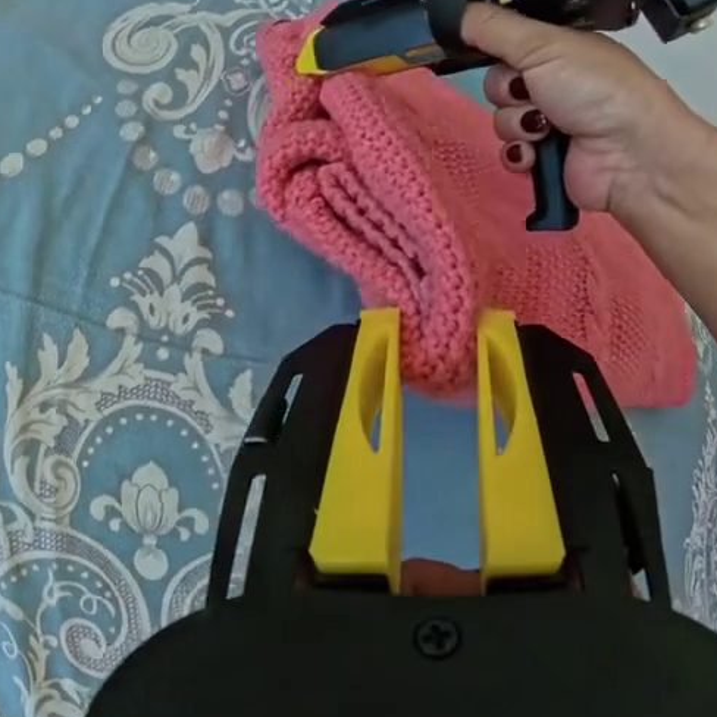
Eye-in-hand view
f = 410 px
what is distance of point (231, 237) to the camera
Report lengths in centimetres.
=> Depth: 26.0 cm.
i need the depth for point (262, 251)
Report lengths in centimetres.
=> Around 26.7 cm.
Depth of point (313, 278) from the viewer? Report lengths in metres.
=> Depth: 0.280 m.
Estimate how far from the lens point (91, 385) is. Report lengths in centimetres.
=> Depth: 20.6 cm.
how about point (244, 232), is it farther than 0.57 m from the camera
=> nope
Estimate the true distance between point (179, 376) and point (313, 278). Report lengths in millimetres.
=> Close to 110 mm.
